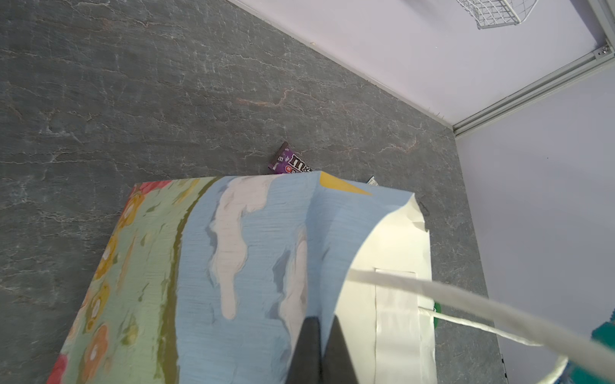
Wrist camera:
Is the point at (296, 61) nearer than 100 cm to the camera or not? Yes
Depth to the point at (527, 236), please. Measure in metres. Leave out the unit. 0.651
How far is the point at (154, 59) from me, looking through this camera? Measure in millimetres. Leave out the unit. 364
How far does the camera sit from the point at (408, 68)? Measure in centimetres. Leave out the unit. 65.0
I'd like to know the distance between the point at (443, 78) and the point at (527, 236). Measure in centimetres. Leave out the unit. 44.3
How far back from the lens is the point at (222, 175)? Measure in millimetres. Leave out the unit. 369
